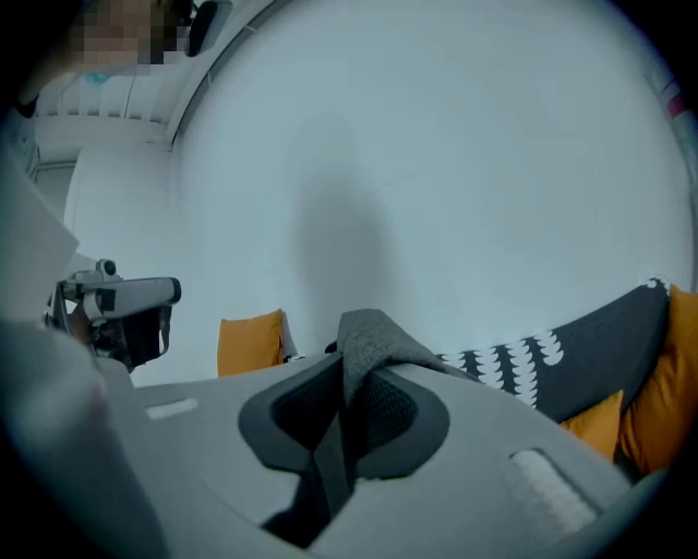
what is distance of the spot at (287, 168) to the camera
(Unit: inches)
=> It's roughly 15.7 in from the lens.
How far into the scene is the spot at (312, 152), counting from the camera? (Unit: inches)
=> I'd estimate 14.1 in.
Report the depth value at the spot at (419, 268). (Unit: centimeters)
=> Estimated at 30.6 cm.
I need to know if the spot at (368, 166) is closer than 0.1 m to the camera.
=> no
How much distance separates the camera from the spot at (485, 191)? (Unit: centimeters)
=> Roughly 22.5 cm.
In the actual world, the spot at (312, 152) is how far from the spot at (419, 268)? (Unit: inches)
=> Around 15.0 in.
